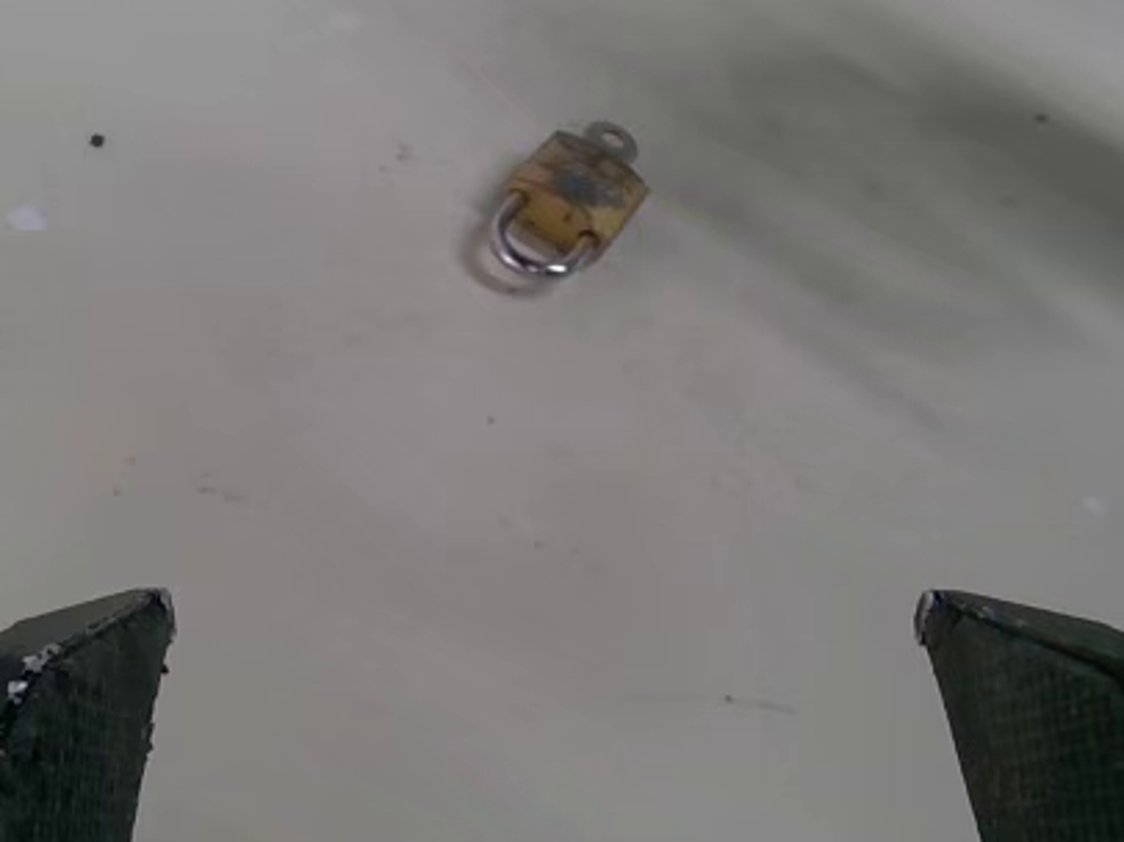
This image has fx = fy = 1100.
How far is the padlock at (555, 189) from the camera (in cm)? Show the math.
Actual size ≈ 2.4 cm
Endpoints: (525, 159), (610, 243)
Size in the image = sqrt((610 - 525)^2 + (243 - 159)^2) = 120 px
Depth = focal length * actual size / size in the image = 1100 * 2.4 / 120 = 22.0 cm
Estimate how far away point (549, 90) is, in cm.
23.1
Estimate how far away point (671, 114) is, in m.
0.240
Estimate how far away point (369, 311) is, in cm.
18.4
